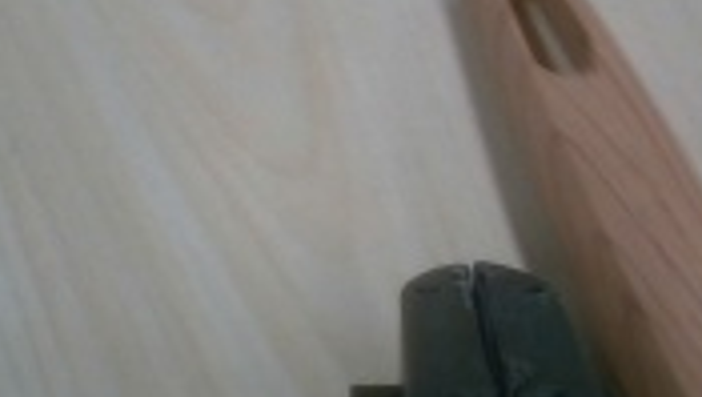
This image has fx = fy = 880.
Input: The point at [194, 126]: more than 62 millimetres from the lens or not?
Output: Yes.
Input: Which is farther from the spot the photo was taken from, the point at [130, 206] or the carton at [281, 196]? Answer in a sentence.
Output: I can't tell, because I don't see any carton.
